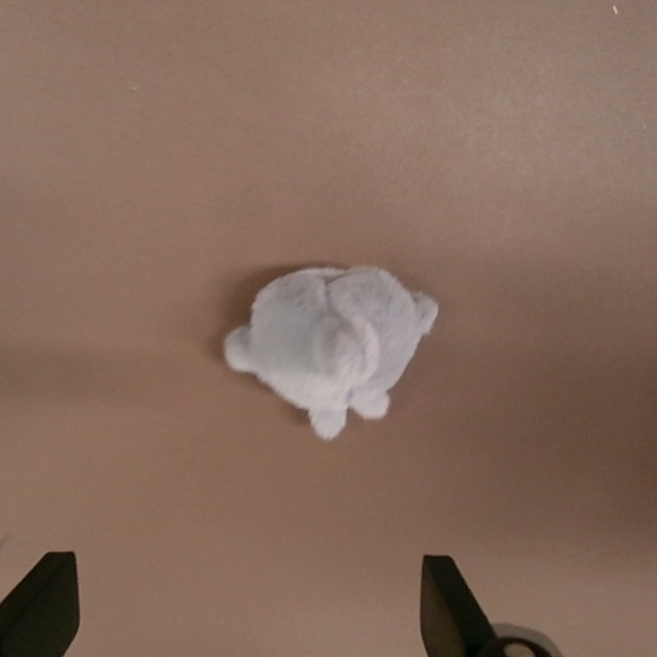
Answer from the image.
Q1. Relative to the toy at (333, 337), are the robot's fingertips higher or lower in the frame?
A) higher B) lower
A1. B

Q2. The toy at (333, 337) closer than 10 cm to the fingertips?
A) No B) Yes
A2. A

